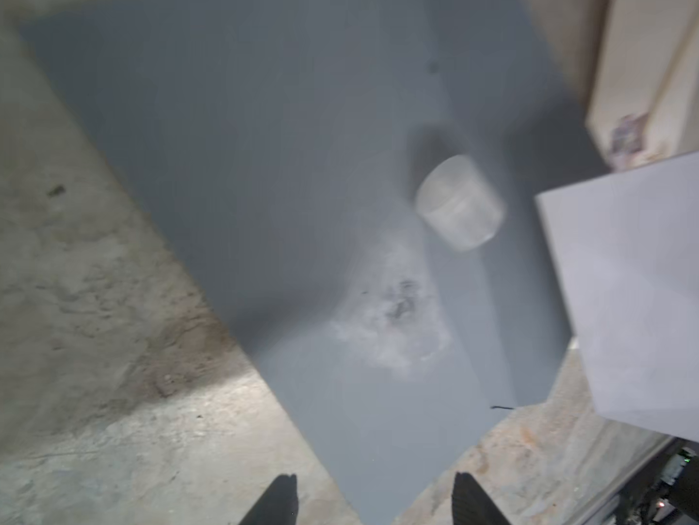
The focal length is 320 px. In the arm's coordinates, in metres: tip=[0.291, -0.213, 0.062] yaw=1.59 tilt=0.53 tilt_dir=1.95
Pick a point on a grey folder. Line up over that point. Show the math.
Grey folder: at (270, 114)
Spot straight below the gripper: (312, 402)
Gap right in the picture ~ -0.010 m
Gap up in the picture ~ 0.100 m
Picture right, in the arm's axes = (cos(yaw), sin(yaw)) = (cos(1.59), sin(1.59)) = (-0.019, 1.000)
Picture up, in the arm's axes = (-sin(yaw), cos(yaw)) = (-1.000, -0.019)
Move = gap right * picture right + gap up * picture up = -0.010 * (-0.019, 1.000) + 0.100 * (-1.000, -0.019) = (-0.100, -0.012) m
New position = tip + move = (0.291, -0.213) + (-0.100, -0.012) = (0.191, -0.225) m
Length of the move = sqrt((-0.100)**2 + (-0.012)**2) = 0.101 m
Already lined up (within 0.02 m)? 0.101 >= 0.02, so no
